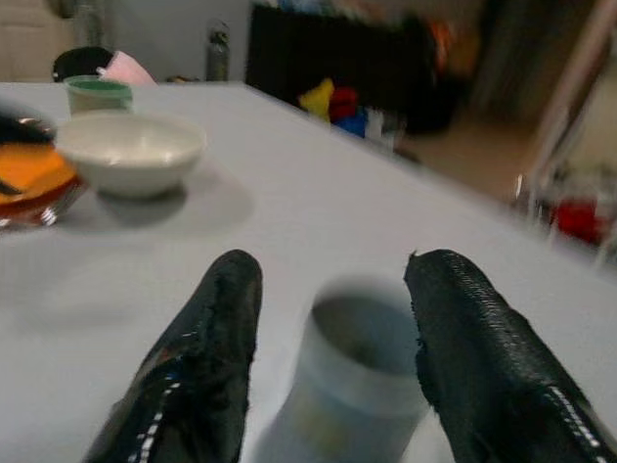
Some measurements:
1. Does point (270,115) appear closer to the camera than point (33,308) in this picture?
no
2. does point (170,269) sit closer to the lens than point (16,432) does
no
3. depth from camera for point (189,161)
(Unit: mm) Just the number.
403
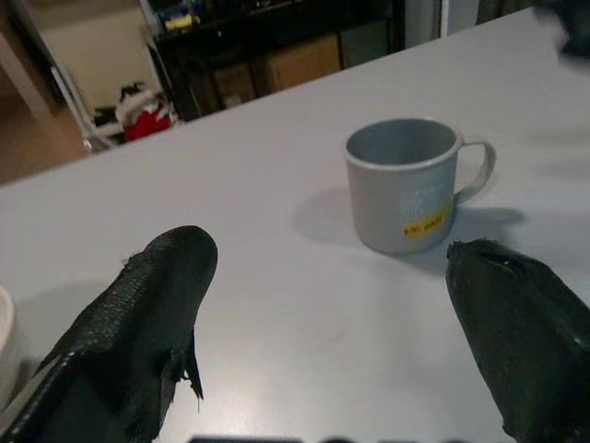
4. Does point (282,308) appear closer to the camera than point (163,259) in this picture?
no
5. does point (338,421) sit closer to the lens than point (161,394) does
no
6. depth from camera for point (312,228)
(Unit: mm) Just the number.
342
